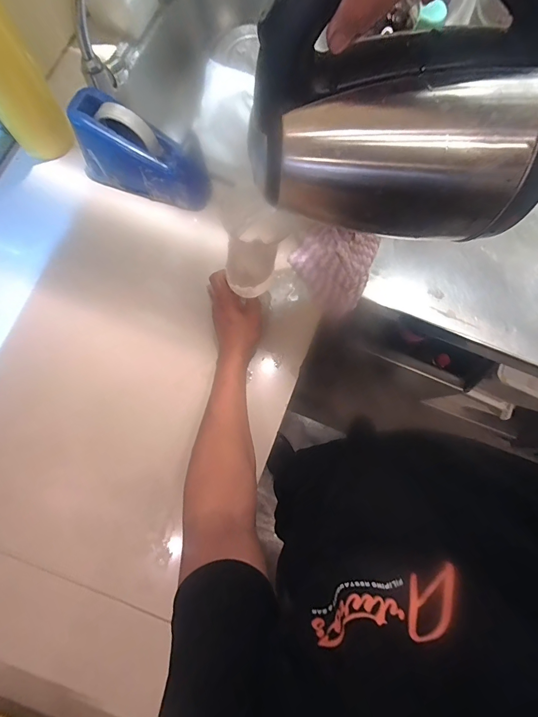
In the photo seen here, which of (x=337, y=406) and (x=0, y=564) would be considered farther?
(x=337, y=406)

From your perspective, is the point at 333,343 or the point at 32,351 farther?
the point at 333,343

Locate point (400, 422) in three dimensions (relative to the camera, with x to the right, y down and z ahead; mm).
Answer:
(466, 227, 1251)

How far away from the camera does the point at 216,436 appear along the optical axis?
41.1 cm

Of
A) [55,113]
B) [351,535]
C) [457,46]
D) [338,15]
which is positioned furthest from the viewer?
[351,535]

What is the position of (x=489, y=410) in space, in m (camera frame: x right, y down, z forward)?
(0.701, 0.167, 1.120)

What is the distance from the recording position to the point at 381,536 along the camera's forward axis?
1.168 m

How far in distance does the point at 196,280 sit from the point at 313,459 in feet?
2.792

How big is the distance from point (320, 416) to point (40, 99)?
1.097 meters

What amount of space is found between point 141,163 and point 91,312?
23.8 centimetres

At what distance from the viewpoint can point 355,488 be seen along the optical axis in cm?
123.4

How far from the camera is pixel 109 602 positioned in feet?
1.550

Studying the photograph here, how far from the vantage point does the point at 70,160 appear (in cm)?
57.7

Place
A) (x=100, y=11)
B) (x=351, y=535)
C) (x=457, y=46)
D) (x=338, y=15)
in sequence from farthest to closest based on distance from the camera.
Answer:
(x=351, y=535), (x=100, y=11), (x=457, y=46), (x=338, y=15)

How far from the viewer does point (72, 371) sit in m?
0.519

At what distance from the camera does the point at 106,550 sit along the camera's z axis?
18.98 inches

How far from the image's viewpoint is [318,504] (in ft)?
3.892

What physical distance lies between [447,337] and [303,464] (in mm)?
771

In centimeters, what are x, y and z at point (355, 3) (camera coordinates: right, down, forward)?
(4.6, -18.6, 18.5)

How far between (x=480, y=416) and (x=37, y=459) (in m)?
1.227

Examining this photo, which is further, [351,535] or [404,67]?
[351,535]

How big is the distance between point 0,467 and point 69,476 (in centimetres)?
9.1

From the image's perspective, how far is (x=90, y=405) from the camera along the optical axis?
1.690ft
